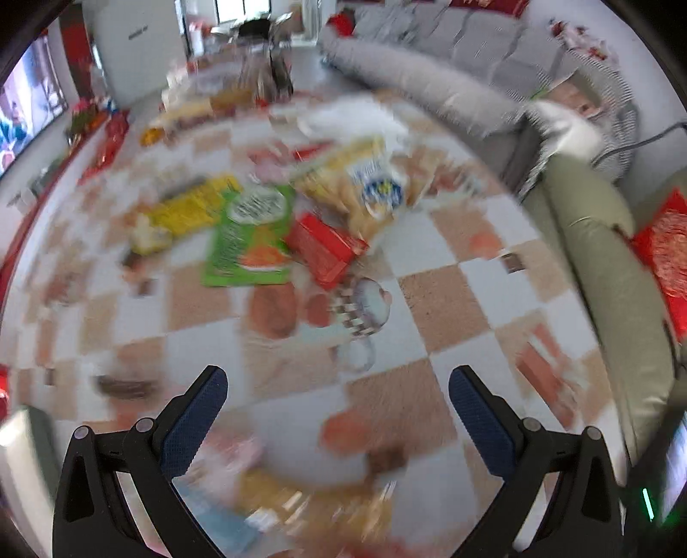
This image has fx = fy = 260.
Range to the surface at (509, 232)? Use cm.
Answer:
23.8 cm.
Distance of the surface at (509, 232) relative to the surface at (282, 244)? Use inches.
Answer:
9.3 in.
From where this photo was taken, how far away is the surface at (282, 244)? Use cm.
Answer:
21.9 cm.
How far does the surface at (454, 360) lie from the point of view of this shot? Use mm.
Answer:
177 mm.
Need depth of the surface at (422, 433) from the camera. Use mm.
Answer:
152 mm.
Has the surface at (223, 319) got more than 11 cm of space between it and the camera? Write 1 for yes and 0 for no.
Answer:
1
